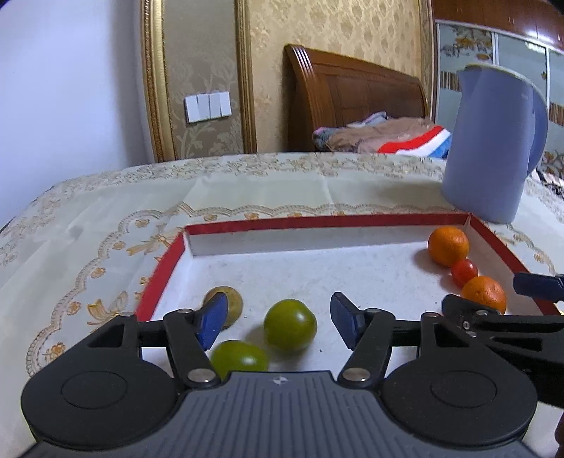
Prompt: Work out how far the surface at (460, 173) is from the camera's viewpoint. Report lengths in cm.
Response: 32.2cm.

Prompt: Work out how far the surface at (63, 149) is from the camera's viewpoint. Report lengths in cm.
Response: 58.2cm.

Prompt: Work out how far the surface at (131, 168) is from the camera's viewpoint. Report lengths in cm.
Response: 54.1cm.

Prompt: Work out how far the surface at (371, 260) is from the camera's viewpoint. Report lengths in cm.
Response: 23.8cm.

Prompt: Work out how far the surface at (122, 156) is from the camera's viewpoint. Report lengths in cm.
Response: 74.7cm.

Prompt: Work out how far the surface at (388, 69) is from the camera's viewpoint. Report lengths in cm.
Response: 150.2cm.

